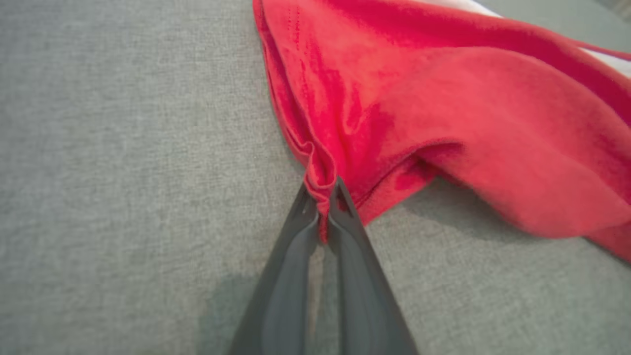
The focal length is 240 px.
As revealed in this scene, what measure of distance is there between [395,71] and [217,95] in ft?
0.296

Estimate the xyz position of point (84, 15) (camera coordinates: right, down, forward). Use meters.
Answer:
(-0.125, -0.082, 0.121)

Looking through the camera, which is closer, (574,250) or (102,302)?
(102,302)

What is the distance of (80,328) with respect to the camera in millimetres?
68

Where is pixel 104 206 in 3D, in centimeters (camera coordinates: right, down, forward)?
(-7.6, 1.4, 8.3)

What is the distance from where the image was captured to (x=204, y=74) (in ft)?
0.379

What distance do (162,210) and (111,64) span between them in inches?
3.16

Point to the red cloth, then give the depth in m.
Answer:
[443, 124], 0.091 m

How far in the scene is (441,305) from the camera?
0.089 meters

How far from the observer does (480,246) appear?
0.101 m

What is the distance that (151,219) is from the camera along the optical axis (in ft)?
0.276

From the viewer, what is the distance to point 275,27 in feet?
0.396

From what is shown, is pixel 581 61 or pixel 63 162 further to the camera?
pixel 581 61

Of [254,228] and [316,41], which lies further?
[316,41]

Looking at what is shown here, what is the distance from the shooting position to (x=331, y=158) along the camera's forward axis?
9.4 cm

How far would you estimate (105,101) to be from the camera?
0.100 meters

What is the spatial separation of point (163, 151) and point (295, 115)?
5.6cm
